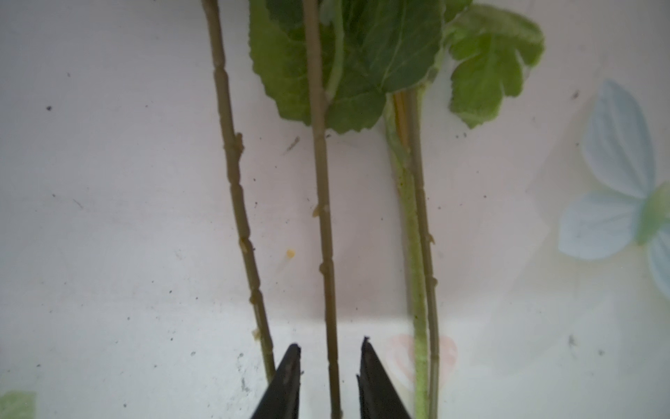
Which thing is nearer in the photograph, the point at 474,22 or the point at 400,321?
the point at 474,22

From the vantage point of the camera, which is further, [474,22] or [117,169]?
[117,169]

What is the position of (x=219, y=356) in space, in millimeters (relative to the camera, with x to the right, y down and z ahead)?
(-57, 67, 122)

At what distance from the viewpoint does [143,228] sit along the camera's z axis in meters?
0.12

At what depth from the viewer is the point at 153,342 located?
0.12 m

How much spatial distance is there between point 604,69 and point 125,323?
0.879 ft

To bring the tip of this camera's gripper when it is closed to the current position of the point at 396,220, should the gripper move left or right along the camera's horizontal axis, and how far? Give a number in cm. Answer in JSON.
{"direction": "right", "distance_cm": 3.4}

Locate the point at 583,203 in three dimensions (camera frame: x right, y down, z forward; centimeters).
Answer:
(12.9, -0.7, 11.8)

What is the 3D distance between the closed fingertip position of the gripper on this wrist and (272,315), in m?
0.04

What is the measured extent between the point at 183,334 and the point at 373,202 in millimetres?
117

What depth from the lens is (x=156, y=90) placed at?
11.4 centimetres

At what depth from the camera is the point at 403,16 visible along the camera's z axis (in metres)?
0.07

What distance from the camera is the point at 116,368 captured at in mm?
122

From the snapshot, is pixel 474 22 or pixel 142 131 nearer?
pixel 474 22

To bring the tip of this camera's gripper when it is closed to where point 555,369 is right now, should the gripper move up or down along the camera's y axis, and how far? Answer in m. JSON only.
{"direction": "down", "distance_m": 0.023}

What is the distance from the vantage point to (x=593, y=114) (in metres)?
0.12

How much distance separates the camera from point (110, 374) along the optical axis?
0.12 m

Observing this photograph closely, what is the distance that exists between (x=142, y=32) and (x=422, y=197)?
155mm

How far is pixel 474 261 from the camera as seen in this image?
0.393 feet

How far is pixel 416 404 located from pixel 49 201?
21.1 centimetres

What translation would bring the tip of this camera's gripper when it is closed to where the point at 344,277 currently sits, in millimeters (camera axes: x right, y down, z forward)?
(8, -23, 25)

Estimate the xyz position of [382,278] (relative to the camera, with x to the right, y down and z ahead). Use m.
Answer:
(0.028, 0.029, 0.120)

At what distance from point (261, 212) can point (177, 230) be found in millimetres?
44

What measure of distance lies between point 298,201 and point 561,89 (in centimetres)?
13.9

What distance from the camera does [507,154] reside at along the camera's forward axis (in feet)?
0.38
